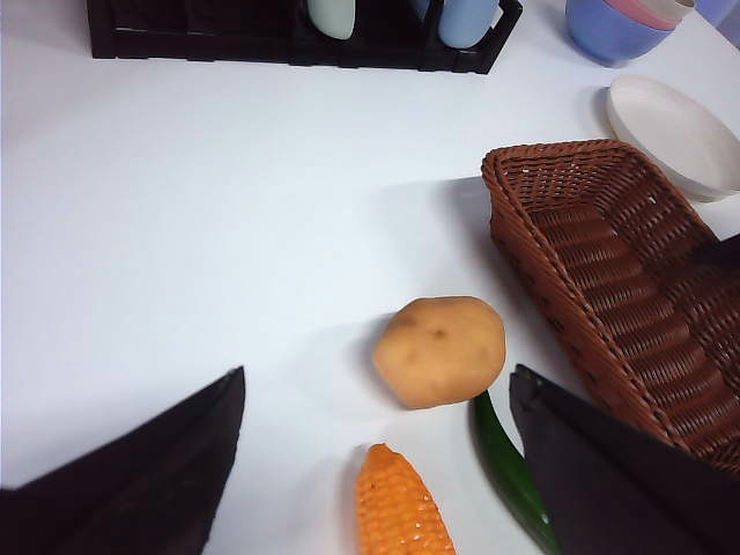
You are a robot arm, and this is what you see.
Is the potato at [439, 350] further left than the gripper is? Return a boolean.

False

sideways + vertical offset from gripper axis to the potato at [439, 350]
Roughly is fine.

3 centimeters to the right, then 7 centimeters down.

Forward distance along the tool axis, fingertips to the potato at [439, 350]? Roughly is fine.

14 centimeters.

